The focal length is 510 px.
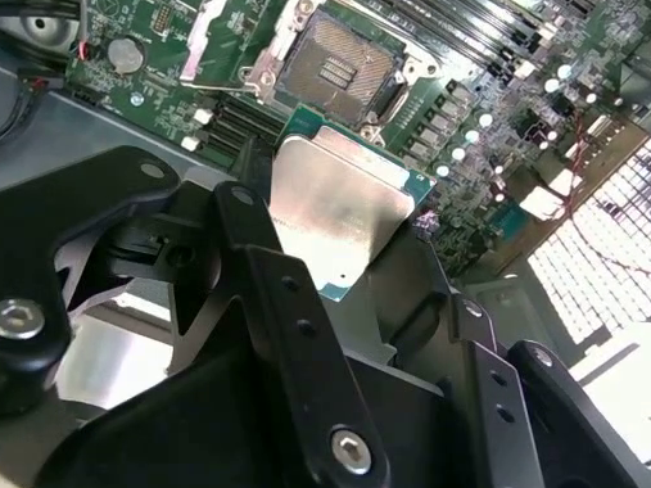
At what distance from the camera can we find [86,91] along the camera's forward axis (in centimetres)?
29.8

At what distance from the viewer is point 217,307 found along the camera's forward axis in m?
0.092

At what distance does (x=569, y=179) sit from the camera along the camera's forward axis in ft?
1.045

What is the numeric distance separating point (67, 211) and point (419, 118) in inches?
10.63

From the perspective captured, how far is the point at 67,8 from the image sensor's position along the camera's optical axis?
0.281 m

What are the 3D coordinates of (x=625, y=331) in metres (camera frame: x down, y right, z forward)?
(0.041, 0.140, 0.247)

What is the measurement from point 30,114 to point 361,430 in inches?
10.26

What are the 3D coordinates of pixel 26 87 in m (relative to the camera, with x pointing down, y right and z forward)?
(-0.086, -0.164, 0.265)

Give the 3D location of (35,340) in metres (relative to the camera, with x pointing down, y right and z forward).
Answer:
(0.012, -0.035, 0.058)

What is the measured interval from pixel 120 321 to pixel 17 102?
137 mm

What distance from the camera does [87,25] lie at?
27.8 centimetres

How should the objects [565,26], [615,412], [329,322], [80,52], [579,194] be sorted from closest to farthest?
1. [329,322]
2. [80,52]
3. [565,26]
4. [579,194]
5. [615,412]

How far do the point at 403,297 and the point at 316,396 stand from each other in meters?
0.074

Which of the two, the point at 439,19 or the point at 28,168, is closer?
the point at 28,168

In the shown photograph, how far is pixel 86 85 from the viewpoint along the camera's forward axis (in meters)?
0.299

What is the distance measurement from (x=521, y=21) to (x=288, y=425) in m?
0.288

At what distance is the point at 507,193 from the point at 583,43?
0.328ft

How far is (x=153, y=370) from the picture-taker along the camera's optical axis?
0.414 m

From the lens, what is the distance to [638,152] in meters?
0.297

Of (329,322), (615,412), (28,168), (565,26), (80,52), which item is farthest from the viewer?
(615,412)

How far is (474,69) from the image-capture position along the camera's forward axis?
0.302 meters

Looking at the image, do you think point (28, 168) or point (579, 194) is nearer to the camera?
point (28, 168)
